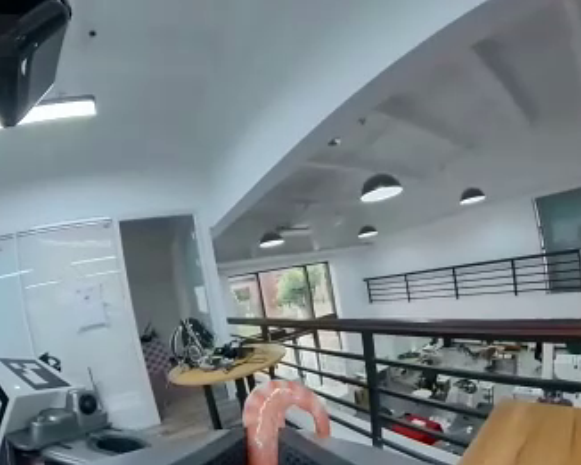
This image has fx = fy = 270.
From where the camera stands, is the point at (364, 141) or the point at (49, 107) closer? The point at (49, 107).
Camera-to-point at (204, 113) range? Approximately 2.78 m.
The point at (296, 216) is how far from the point at (49, 107)? Approximately 4.94 m.
what is distance between the point at (364, 141) and the point at (122, 282) Approximately 3.86 m.
Which is farther away in this picture, the point at (122, 282) or the point at (282, 296)? The point at (282, 296).
From where this photo was taken, how far away is the point at (433, 250)? Approximately 5.87 m.
